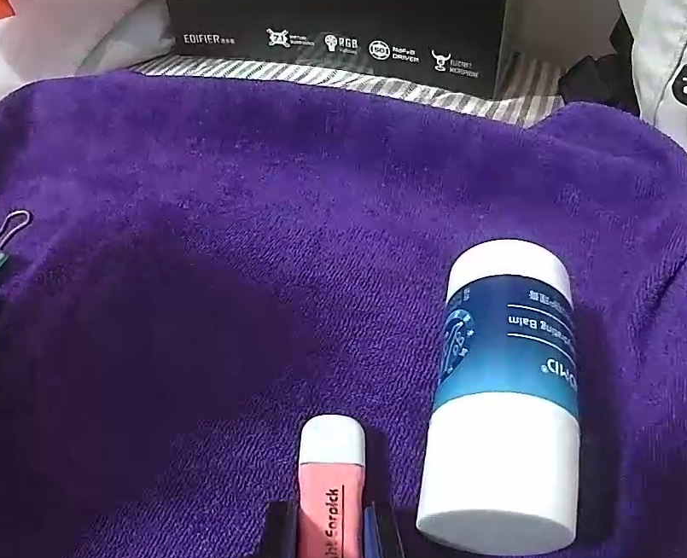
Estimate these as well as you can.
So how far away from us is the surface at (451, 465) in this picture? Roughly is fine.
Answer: 99mm.
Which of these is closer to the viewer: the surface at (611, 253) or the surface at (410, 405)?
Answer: The surface at (410, 405).
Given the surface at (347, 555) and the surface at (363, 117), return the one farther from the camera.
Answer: The surface at (363, 117).
